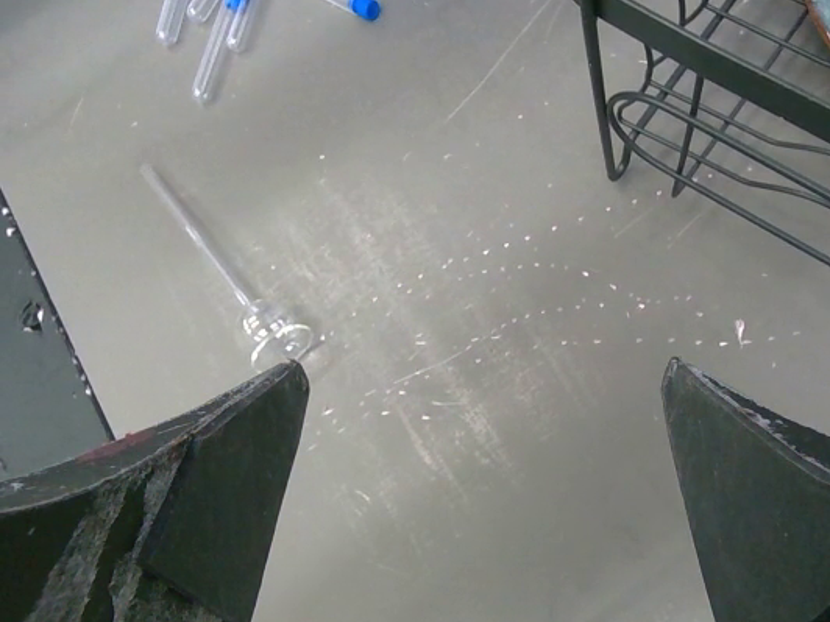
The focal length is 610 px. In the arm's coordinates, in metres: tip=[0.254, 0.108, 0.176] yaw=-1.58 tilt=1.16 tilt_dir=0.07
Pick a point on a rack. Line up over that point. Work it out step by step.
Rack: at (729, 114)
Spot straight below the gripper: (541, 429)
Gap right in the picture ≈ 0.104 m
Gap up in the picture ≈ 0.165 m
Picture right, in the arm's axes = (cos(yaw), sin(yaw)) = (cos(-1.58), sin(-1.58)) = (-0.009, -1.000)
Picture up, in the arm's axes = (-sin(yaw), cos(yaw)) = (1.000, -0.009)
Move = gap right * picture right + gap up * picture up = 0.104 * (-0.009, -1.000) + 0.165 * (1.000, -0.009) = (0.164, -0.105) m
Goal = tip + move = (0.254, 0.108) + (0.164, -0.105) = (0.418, 0.003) m
Length of the move = sqrt(0.164^2 + (-0.105)^2) = 0.195 m
Lined up to begin with (within 0.02 m)? 0.195 >= 0.02, so no
